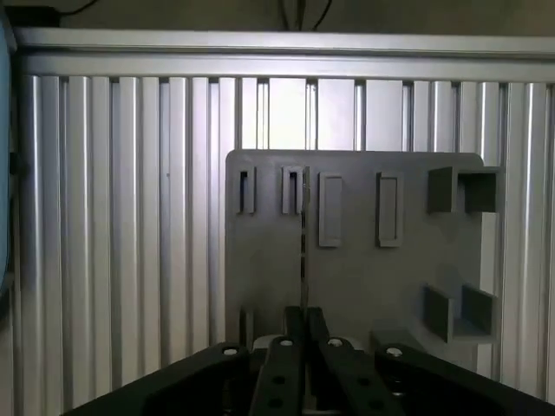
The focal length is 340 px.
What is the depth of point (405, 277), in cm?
27.7
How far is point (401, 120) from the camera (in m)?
0.282
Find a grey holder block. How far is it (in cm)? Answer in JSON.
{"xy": [477, 184], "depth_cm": 26.1}
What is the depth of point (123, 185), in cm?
27.7
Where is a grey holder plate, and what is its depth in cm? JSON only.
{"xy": [378, 247], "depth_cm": 27.6}
